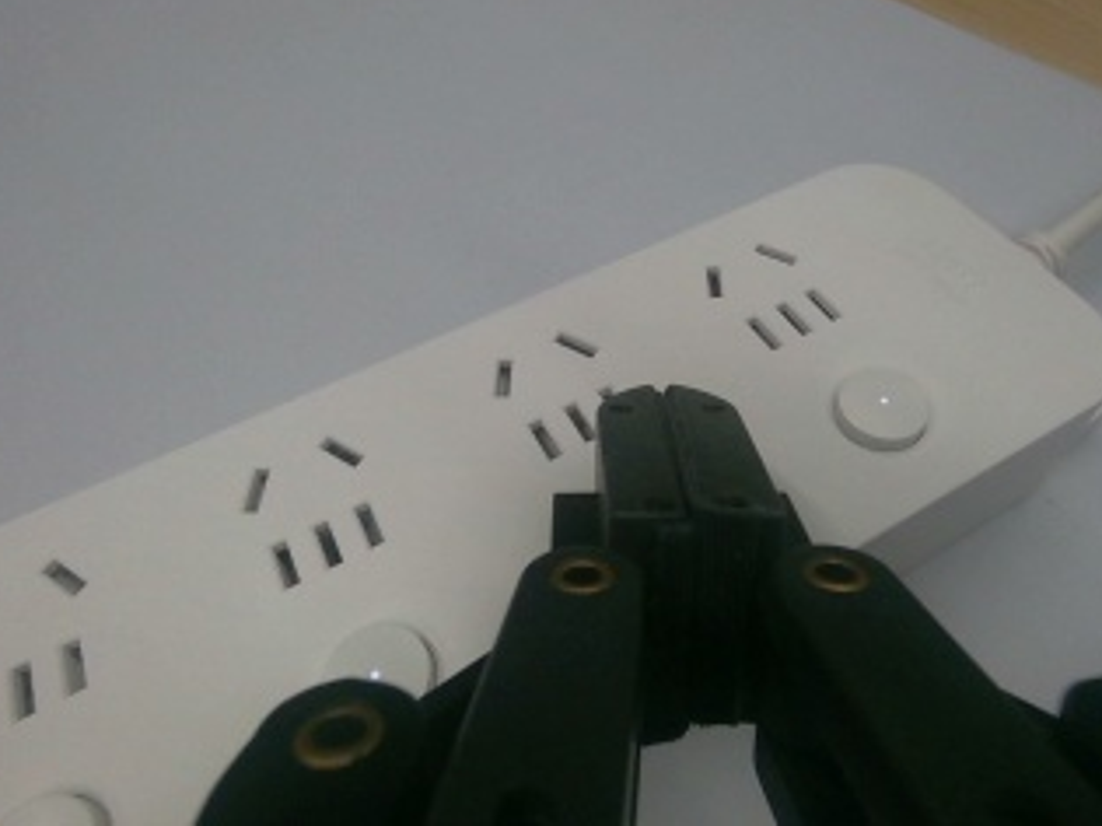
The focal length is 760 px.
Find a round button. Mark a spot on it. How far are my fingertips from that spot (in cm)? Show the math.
Where the fingertips would meet: at (636, 449), depth ≈ 11.2 cm
Round button: at (883, 411), depth ≈ 11.9 cm
Forward = object depth - fingertip depth = 11.9 - 11.2 = 0.7 cm
Right of the fingertips ≈ 3.9 cm
Down from the fingertips ≈ -0.6 cm
Distance = sqrt(forward^2 + right^2 + down^2) = sqrt(0.7^2 + 3.9^2 + (-0.6)^2) = 4.0 cm
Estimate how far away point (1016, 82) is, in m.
0.220
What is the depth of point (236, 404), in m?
0.166
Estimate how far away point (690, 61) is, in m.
0.236
